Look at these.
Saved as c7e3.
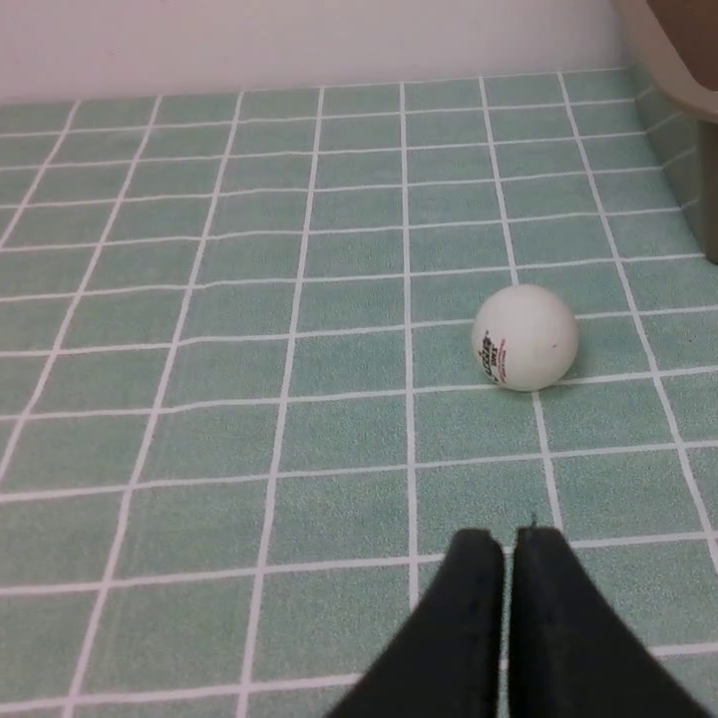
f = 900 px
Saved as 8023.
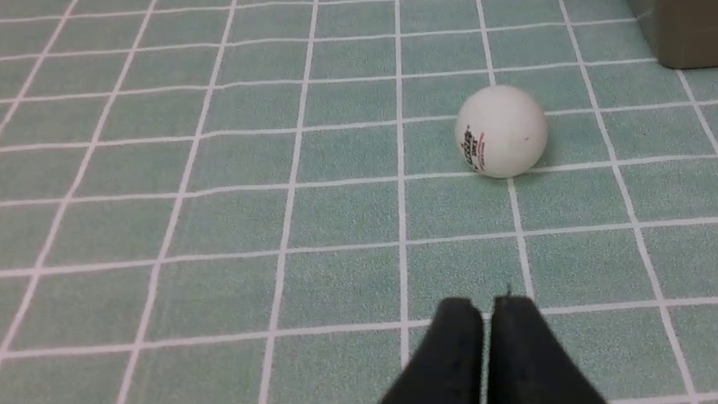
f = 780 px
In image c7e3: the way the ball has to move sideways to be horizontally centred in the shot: left.
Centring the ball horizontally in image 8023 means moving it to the left.
